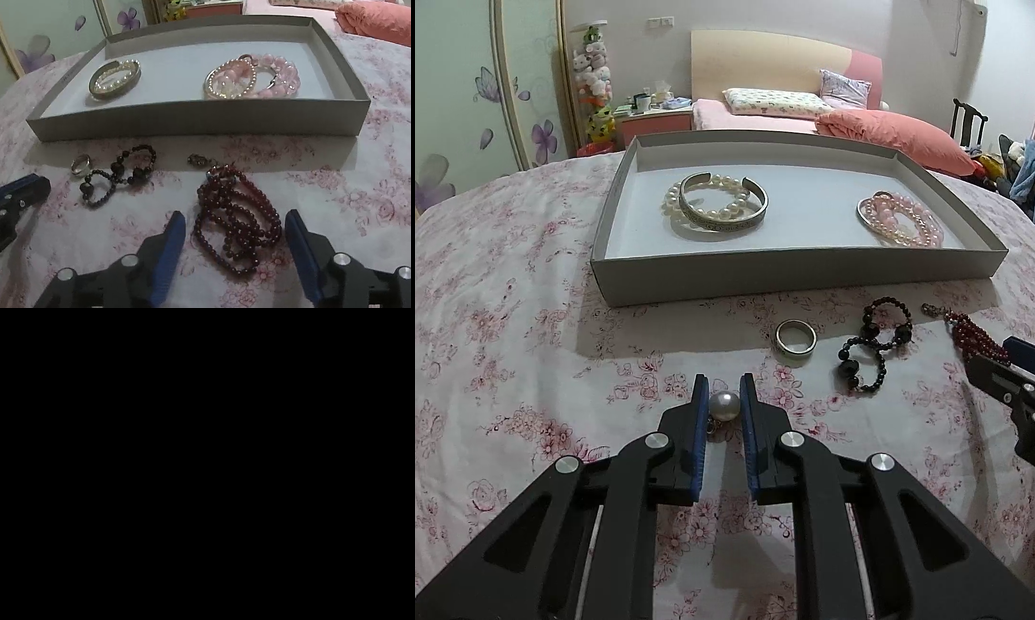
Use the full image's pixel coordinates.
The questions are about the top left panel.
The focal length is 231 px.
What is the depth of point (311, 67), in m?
0.228
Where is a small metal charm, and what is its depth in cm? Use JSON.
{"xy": [198, 160], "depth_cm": 15.6}
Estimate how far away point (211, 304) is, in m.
0.099
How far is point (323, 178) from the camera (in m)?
0.141
